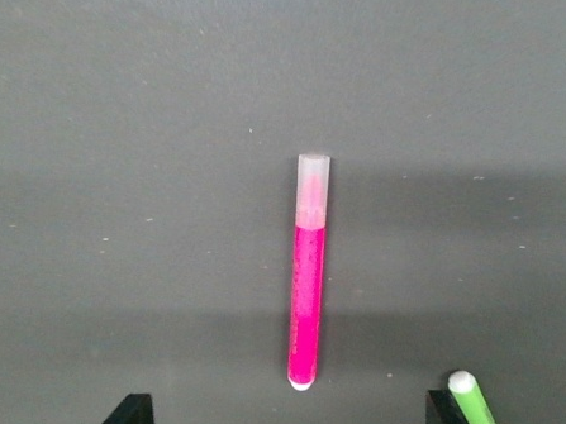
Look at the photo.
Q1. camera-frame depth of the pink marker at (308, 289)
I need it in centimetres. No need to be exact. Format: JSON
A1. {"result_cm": 26}

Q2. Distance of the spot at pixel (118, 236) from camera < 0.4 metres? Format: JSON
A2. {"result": true}

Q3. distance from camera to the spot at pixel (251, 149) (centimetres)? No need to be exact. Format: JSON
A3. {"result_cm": 25}

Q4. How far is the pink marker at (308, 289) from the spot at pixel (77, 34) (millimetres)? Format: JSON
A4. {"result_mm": 166}

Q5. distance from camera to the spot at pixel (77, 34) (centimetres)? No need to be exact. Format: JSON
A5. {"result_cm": 24}

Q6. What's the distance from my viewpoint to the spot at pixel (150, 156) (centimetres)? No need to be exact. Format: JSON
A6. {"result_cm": 26}

